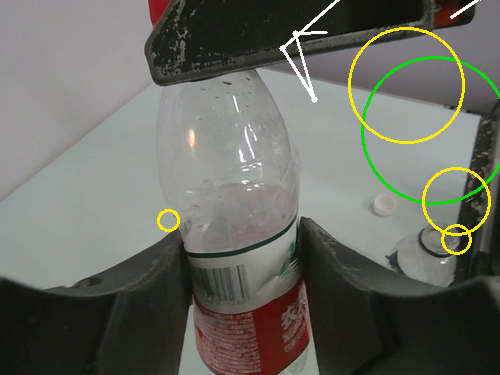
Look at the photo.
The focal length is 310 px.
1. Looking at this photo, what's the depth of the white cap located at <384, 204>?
457 mm.
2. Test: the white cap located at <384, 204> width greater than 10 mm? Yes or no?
Yes.
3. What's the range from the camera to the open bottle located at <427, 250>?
265 mm.
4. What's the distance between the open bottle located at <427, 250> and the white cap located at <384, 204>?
200 mm.
